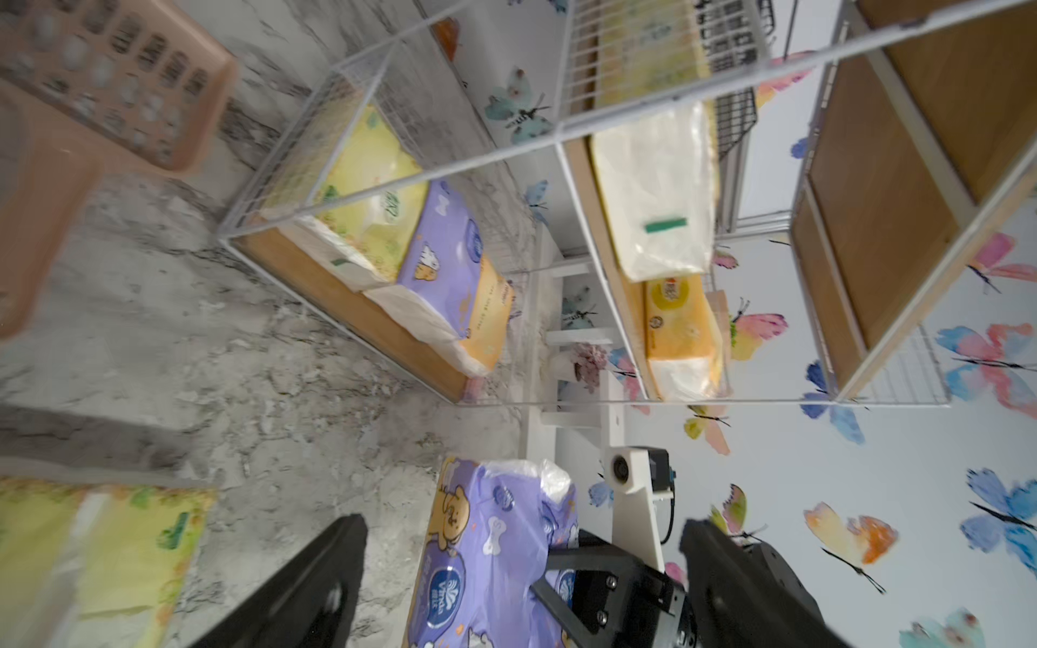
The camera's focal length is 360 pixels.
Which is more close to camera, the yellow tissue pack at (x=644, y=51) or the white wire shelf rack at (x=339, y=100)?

The yellow tissue pack is nearer the lens.

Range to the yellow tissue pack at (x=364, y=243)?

Around 282 millimeters.

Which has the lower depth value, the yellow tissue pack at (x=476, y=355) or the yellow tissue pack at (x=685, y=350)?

I'd say the yellow tissue pack at (x=685, y=350).

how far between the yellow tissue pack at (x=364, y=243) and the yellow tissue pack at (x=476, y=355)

Straight line: 186 millimeters.

